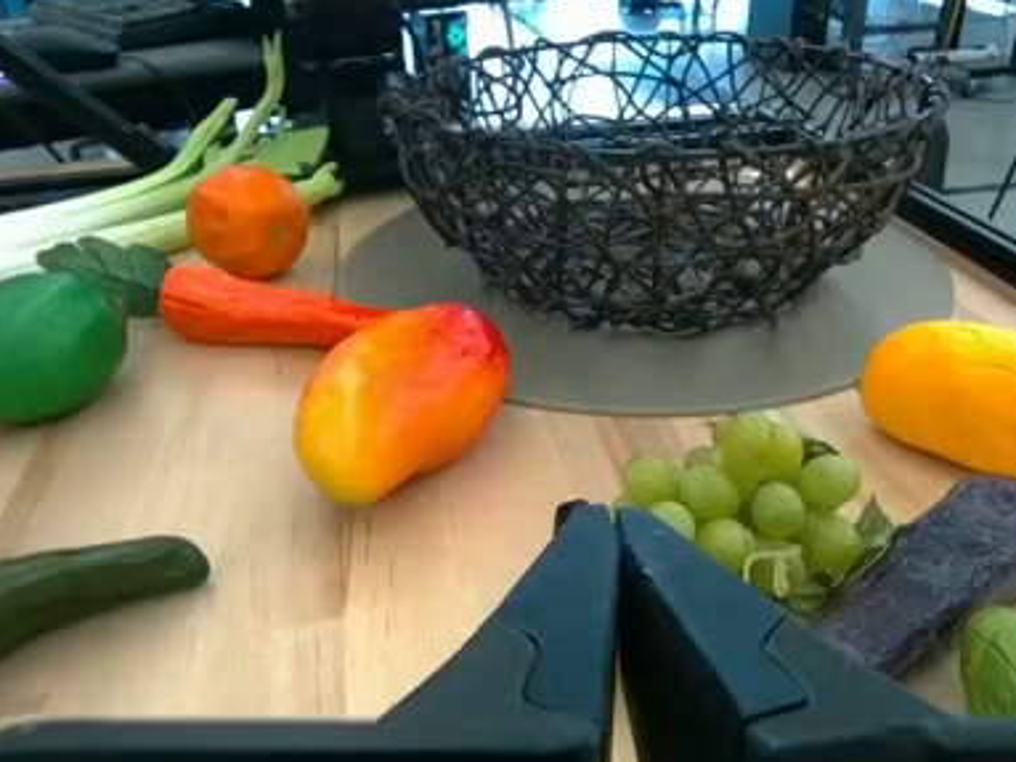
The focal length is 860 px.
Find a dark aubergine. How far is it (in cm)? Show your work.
Location: (961, 561)
Edges: (901, 528), (967, 612)
Size in the image = sqrt((967 - 901)^2 + (612 - 528)^2) = 107 px
True size ≈ 3.2 cm
Depth = focal length * true size / size in the image = 860 * 3.2 / 107 = 25.7 cm
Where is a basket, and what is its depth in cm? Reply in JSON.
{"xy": [656, 173], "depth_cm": 38.4}
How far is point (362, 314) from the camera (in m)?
0.45
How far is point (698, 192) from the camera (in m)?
0.39
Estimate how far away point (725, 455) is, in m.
0.29
